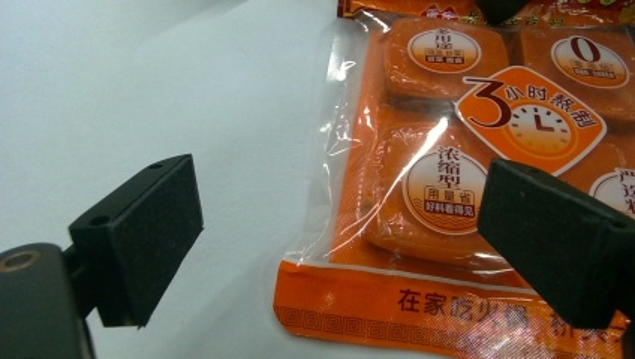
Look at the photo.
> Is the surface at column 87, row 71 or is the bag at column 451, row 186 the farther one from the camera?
the surface at column 87, row 71
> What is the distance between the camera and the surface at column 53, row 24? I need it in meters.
0.217m
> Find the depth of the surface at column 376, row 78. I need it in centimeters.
16.3cm
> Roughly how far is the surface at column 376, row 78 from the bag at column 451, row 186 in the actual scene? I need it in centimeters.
6.9cm
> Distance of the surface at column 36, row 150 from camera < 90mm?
no
